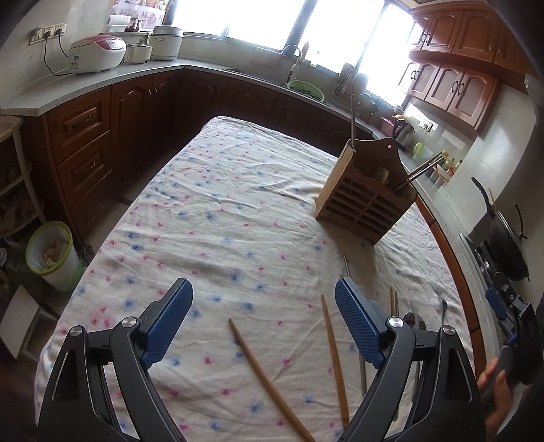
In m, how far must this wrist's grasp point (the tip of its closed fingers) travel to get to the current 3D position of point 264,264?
0.14

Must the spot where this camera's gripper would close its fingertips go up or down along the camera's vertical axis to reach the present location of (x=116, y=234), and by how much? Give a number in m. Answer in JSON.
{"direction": "up", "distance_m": 0.021}

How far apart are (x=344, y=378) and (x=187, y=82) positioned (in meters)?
1.67

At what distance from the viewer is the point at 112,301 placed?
0.17 metres

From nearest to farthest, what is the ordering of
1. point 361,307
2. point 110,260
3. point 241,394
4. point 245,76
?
point 361,307
point 241,394
point 110,260
point 245,76

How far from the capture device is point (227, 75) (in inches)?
45.03

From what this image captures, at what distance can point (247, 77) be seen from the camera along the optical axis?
1145 millimetres

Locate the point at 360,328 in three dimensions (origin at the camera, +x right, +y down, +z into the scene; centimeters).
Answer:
(4.6, 4.8, 8.0)

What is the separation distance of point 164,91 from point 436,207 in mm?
1615

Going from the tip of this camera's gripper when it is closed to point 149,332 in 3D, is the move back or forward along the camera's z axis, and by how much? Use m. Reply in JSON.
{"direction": "back", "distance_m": 0.065}

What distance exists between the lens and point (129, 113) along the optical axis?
2.752ft

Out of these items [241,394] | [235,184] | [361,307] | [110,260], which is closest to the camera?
[361,307]

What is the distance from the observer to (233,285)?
23.1cm

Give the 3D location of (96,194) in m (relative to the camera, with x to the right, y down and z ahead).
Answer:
(-0.854, -0.149, 0.827)

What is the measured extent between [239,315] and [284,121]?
1.41m

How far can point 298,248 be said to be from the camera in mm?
305

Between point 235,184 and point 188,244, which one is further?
point 235,184

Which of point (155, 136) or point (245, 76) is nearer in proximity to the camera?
point (245, 76)

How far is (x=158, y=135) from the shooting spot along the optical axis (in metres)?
1.30

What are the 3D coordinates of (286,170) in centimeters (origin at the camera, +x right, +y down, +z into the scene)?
(5.4, -11.7, 45.5)

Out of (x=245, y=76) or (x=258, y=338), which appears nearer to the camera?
(x=258, y=338)

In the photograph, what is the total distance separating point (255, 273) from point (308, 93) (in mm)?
1650

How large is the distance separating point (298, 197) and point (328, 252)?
12.8 centimetres

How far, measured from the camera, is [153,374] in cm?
13.4

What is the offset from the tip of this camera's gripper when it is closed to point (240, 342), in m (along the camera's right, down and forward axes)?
(-0.021, 0.085, 0.055)

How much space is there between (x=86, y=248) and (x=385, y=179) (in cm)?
124.3

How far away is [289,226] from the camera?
1.082ft
